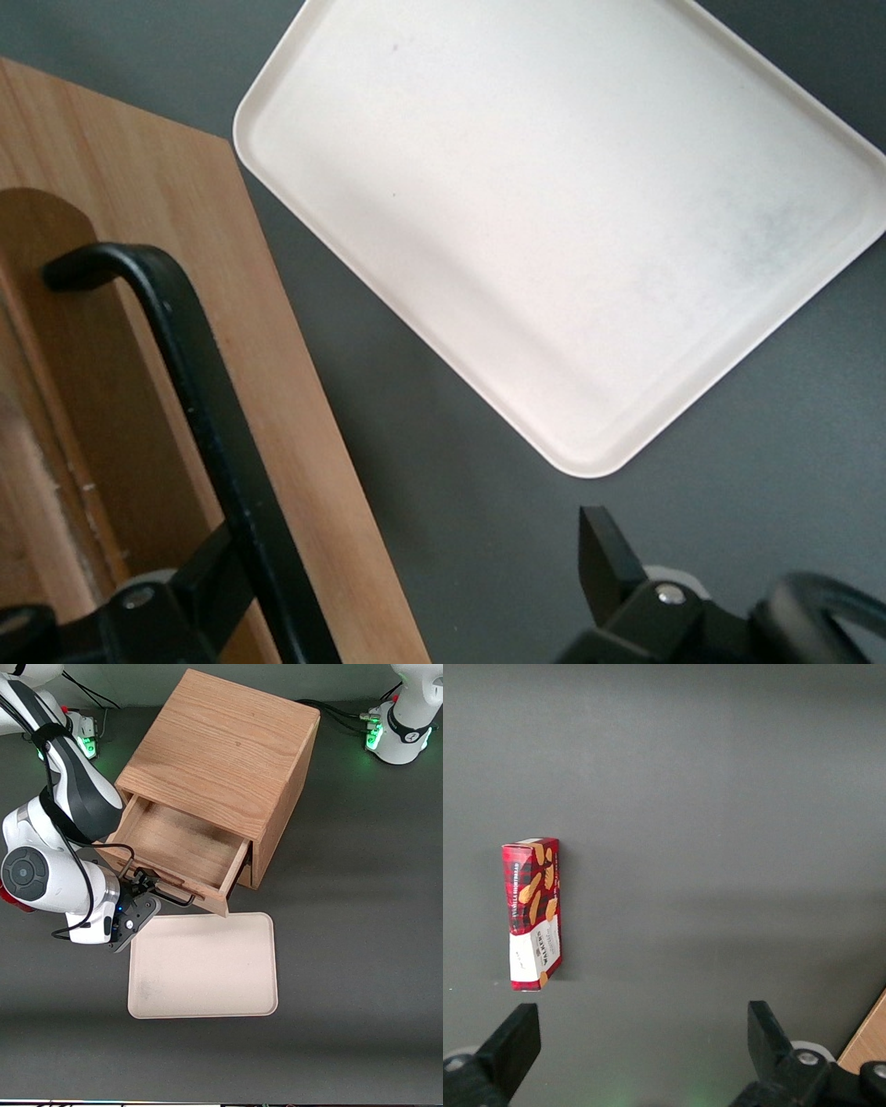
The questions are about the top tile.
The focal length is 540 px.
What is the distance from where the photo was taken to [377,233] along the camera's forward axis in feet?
1.286

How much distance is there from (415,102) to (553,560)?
0.347 meters

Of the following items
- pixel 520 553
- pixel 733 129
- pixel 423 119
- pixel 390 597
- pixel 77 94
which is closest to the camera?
pixel 77 94

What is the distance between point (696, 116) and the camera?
0.327 meters

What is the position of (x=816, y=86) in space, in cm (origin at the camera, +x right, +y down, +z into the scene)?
(21.5, -14.4, 30.9)

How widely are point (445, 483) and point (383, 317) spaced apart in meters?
0.135

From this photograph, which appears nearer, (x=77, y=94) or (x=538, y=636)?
(x=77, y=94)

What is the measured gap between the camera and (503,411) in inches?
15.11

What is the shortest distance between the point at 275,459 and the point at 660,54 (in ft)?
1.056

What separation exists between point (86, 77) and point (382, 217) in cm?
29.3

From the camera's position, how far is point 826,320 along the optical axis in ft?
1.062

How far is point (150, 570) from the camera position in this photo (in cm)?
13.6

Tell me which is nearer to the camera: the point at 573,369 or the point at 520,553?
the point at 573,369

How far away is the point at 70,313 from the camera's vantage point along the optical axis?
0.465 feet

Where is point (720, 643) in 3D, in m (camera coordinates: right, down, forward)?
(0.046, 0.053, 0.090)

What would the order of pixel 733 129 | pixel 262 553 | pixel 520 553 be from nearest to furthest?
pixel 262 553, pixel 733 129, pixel 520 553

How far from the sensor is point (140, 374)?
6.18 inches

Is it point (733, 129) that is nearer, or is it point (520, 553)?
point (733, 129)

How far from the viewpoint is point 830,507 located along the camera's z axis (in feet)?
1.107

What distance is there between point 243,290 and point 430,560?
288 millimetres

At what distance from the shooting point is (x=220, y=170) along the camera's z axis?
0.247 m

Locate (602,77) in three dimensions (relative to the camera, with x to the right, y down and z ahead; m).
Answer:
(0.098, -0.163, 0.339)

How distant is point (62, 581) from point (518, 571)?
337mm
